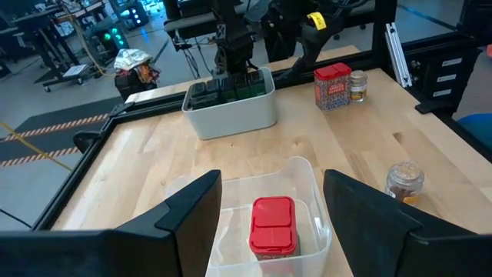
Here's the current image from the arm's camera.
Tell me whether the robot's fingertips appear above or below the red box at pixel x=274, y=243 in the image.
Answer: The robot's fingertips appear above the red box at pixel x=274, y=243 in the image.
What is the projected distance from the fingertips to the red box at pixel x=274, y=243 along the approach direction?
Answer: That'd be 3.9in.
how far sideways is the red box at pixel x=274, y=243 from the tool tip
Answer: Close to 0.6in to the right.
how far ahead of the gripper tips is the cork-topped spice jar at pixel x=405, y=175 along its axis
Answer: Something like 7.0in.
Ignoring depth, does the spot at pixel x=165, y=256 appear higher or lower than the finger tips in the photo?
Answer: The spot at pixel x=165, y=256 is lower in the photo.
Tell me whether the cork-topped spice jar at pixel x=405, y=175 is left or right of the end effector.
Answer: I'm going with right.
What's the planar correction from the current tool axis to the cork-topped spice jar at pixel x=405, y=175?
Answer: It's 7.3in to the right and 3.6in down in the gripper's frame.
